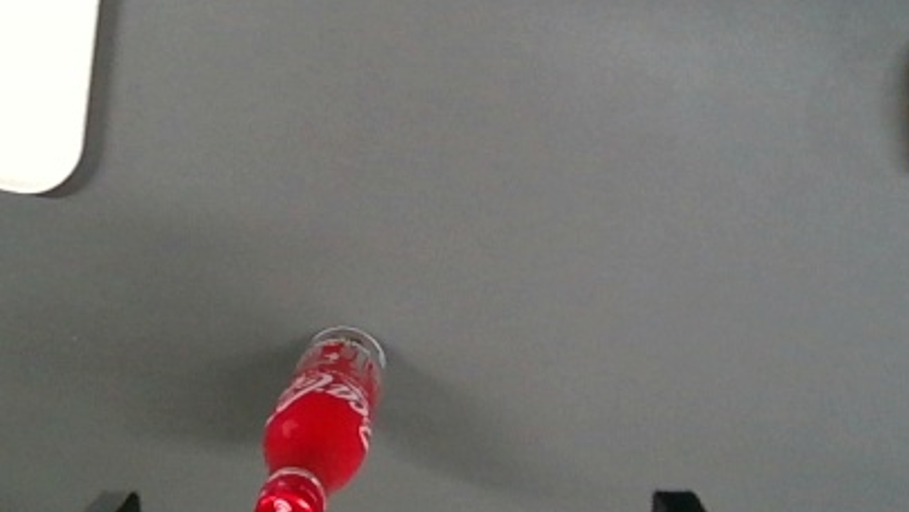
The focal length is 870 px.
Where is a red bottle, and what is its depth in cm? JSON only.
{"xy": [319, 425], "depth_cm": 41.5}
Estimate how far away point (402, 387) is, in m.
0.546
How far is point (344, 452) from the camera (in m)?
0.416
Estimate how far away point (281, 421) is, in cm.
42.1
